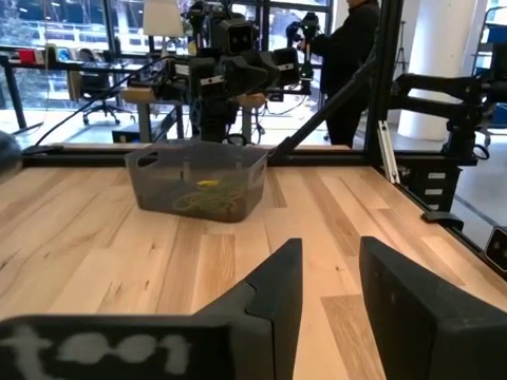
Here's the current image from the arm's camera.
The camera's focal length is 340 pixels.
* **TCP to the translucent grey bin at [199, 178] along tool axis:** 0.364 metres
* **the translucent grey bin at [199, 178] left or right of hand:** Left
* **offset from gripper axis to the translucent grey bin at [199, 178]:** Left: 0.159 metres, down: 0.089 metres
